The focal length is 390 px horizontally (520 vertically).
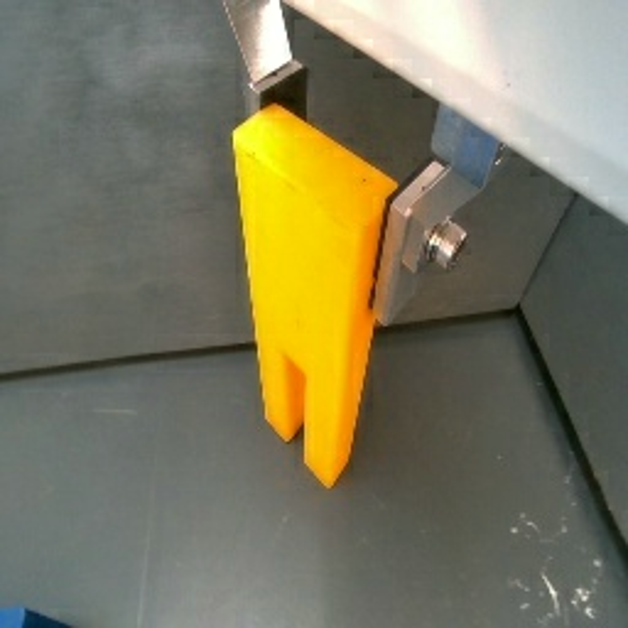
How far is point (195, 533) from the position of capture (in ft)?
0.693

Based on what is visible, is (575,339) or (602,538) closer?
(602,538)

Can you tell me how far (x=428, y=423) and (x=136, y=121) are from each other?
23.3 centimetres

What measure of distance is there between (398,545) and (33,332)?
25.4 cm

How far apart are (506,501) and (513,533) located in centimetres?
1.3

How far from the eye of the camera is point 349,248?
0.356 ft

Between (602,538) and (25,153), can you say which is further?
(25,153)

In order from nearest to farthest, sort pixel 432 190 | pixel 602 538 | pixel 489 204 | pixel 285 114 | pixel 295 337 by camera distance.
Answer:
pixel 432 190
pixel 285 114
pixel 295 337
pixel 602 538
pixel 489 204

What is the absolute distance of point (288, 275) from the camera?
13.9 cm

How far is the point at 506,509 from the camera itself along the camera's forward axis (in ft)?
0.695

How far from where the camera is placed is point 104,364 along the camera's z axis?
0.267m

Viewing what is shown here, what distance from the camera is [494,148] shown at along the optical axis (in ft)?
0.292

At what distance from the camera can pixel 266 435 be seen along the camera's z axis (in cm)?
23.8

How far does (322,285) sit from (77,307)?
8.05 inches

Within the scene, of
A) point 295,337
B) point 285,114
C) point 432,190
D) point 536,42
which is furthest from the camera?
point 295,337

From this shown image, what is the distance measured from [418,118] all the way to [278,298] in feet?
0.508

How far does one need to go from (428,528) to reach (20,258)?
0.282 metres

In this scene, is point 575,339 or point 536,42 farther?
point 575,339

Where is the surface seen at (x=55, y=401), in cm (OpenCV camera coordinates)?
(-16.8, 4.2, 25.4)

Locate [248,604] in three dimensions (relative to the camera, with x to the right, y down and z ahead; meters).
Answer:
(-0.029, 0.110, 0.194)

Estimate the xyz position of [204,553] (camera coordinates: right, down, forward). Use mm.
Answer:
(-55, 96, 206)

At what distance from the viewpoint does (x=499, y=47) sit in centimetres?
6.3

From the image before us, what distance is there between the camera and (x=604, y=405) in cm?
21.4
